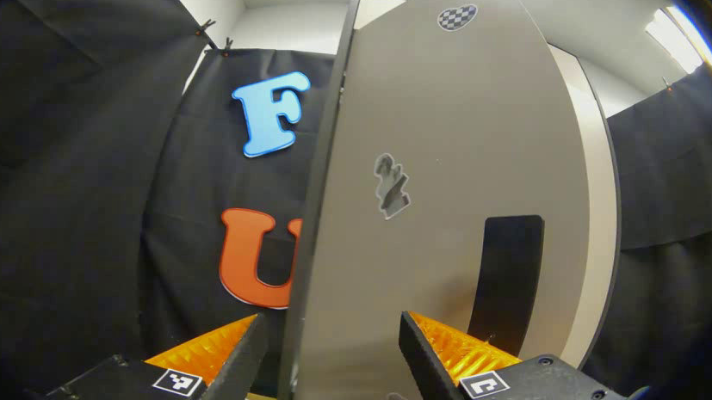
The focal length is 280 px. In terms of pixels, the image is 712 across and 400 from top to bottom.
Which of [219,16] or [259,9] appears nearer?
[219,16]

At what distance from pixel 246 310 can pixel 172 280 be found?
0.22 meters

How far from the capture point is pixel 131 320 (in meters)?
0.48

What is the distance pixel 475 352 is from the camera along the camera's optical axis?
0.299 ft

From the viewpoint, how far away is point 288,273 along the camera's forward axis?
0.70m

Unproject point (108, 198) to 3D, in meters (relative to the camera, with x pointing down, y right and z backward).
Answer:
(-0.003, -0.567, -0.443)

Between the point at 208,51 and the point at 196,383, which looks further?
the point at 208,51

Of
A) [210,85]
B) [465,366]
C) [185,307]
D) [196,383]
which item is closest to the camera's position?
[196,383]

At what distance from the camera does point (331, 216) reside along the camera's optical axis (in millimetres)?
290

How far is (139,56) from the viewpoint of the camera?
0.44 meters

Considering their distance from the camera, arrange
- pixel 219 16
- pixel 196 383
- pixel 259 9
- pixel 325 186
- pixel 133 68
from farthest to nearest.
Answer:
1. pixel 259 9
2. pixel 219 16
3. pixel 133 68
4. pixel 325 186
5. pixel 196 383

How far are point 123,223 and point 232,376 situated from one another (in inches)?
25.69

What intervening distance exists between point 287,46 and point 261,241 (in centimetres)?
145.9

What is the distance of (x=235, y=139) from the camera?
76.7 centimetres

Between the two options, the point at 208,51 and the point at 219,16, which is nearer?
the point at 208,51

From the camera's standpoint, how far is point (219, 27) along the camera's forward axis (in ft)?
4.23

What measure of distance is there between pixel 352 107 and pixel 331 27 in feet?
5.50

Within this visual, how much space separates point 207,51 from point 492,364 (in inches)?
44.78

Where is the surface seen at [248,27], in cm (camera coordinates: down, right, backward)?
(-138.6, -74.4, -147.3)

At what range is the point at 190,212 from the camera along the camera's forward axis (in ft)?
2.14

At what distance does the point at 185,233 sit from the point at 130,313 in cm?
31.8

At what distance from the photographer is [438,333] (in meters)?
0.11

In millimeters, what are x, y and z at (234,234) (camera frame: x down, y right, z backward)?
(107, -327, -687)
